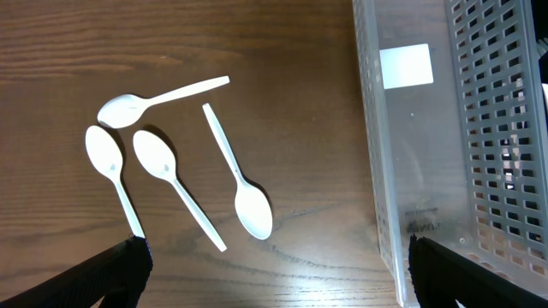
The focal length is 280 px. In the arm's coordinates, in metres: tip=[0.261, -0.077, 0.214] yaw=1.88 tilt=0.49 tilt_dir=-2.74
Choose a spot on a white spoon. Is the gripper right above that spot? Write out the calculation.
White spoon: at (101, 146)
Where the gripper would land: (283, 190)
Offset right in the picture: about -0.217 m
Offset up in the picture: about 0.048 m
Picture right, in the arm's axes = (cos(yaw), sin(yaw)) = (cos(1.88), sin(1.88)) = (-0.304, 0.953)
Picture up, in the arm's axes = (-sin(yaw), cos(yaw)) = (-0.953, -0.304)
Move = offset right * picture right + offset up * picture up = -0.217 * (-0.304, 0.953) + 0.048 * (-0.953, -0.304) = (0.020, -0.221) m
Target = tip + move = (0.261, -0.077) + (0.020, -0.221) = (0.281, -0.298) m
Distance to move = sqrt(0.020^2 + (-0.221)^2) = 0.222 m
Lined up (within 0.02 m)? 0.222 >= 0.02, so no
